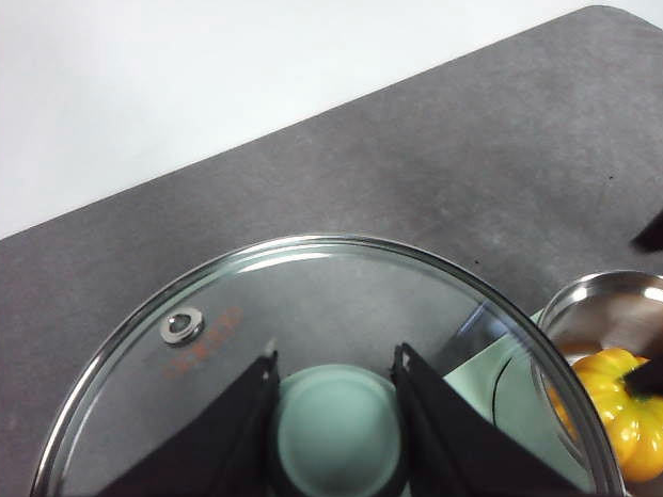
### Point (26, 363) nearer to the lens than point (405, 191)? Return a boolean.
True

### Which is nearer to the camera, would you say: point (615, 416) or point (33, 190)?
Point (615, 416) is the nearer one.

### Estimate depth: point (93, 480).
Estimated at 5.2 inches.

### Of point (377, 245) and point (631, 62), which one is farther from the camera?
Point (631, 62), I'd say.

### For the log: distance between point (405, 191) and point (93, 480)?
18.5 inches

